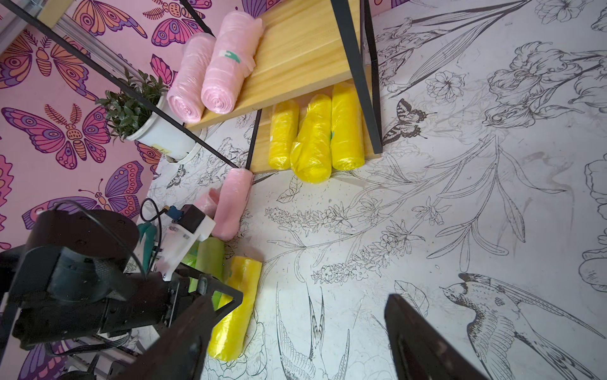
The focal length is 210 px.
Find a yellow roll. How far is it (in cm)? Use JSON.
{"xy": [226, 342], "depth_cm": 31.9}
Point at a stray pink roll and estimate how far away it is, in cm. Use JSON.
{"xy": [239, 178], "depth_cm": 44.6}
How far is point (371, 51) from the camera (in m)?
0.412
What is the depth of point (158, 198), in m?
0.640
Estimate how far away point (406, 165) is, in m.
0.336
